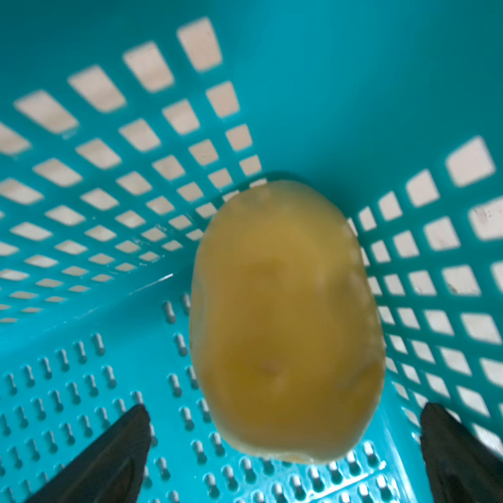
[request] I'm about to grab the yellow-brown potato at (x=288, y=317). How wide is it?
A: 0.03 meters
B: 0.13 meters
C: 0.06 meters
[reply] C
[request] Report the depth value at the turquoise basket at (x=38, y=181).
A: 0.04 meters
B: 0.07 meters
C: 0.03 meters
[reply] B
